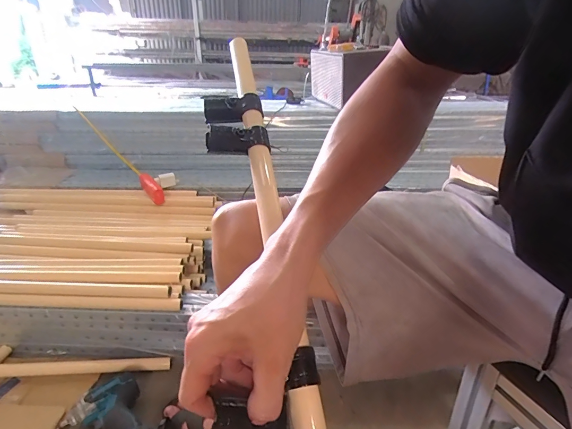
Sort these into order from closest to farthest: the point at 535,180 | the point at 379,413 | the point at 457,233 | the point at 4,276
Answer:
the point at 535,180 → the point at 457,233 → the point at 379,413 → the point at 4,276

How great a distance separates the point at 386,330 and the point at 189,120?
3.854 ft

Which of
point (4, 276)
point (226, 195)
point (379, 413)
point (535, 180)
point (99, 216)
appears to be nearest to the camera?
point (535, 180)

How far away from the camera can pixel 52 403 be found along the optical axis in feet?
2.40

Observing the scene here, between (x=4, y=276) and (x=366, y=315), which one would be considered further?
(x=4, y=276)

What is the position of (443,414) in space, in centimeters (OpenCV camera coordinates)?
(32.7, 41.4, 71.8)

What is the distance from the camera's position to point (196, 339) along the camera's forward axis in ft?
0.78

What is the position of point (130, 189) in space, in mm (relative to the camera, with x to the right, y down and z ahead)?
(-585, -95, 1304)

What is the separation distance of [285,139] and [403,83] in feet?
3.56

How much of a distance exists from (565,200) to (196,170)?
1268mm

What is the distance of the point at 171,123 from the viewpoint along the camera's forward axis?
1.36m

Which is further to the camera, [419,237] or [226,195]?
[226,195]

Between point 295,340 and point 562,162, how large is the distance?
0.21 metres

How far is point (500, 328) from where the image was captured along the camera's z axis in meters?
0.31

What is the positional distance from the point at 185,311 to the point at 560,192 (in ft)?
2.41

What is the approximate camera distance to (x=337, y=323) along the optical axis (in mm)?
461

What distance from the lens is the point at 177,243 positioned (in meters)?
0.97

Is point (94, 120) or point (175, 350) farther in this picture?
point (94, 120)

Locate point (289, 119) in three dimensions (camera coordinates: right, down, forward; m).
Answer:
(0.016, -0.379, 1.377)

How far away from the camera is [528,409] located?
0.37 meters

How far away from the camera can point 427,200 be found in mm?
420

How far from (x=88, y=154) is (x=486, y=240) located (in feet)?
4.80

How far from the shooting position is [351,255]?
1.264 ft
